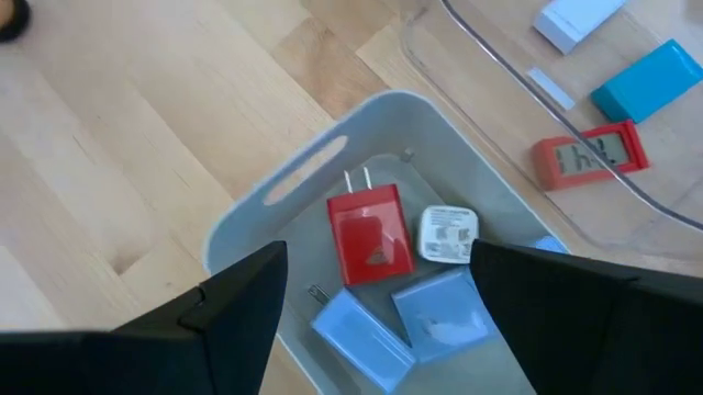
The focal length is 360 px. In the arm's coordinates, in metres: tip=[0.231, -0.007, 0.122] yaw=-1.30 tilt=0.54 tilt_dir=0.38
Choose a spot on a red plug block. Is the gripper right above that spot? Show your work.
Red plug block: pixel (368, 236)
Where the gripper would land: (378, 259)
Offset right in the picture ≈ -0.005 m
Offset up in the picture ≈ 0.014 m
Picture right, in the arm's axes = (cos(yaw), sin(yaw)) = (cos(-1.30), sin(-1.30)) = (0.267, -0.964)
Picture up, in the arm's axes = (-sin(yaw), cos(yaw)) = (0.964, 0.267)
Move = offset right × picture right + offset up × picture up = -0.005 × (0.267, -0.964) + 0.014 × (0.964, 0.267) = (0.012, 0.009) m
Goal = tip + move = (0.231, -0.007) + (0.012, 0.009) = (0.243, 0.002) m
Distance to move = √(0.012² + 0.009²) = 0.015 m
Lined up (within 0.02 m)? 0.015 < 0.02, so yes
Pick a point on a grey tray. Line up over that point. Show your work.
Grey tray: pixel (264, 209)
Where the gripper would land: (378, 259)
Offset right in the picture ≈ -0.062 m
Offset up in the picture ≈ 0.027 m
Picture right, in the arm's axes = (cos(yaw), sin(yaw)) = (cos(-1.30), sin(-1.30)) = (0.267, -0.964)
Picture up, in the arm's axes = (-sin(yaw), cos(yaw)) = (0.964, 0.267)
Move = offset right × picture right + offset up × picture up = -0.062 × (0.267, -0.964) + 0.027 × (0.964, 0.267) = (0.009, 0.067) m
Goal = tip + move = (0.231, -0.007) + (0.009, 0.067) = (0.240, 0.060) m
Distance to move = √(0.009² + 0.067²) = 0.068 m
Lined up before the move (within 0.02 m)? 0.068 ≥ 0.02, so no
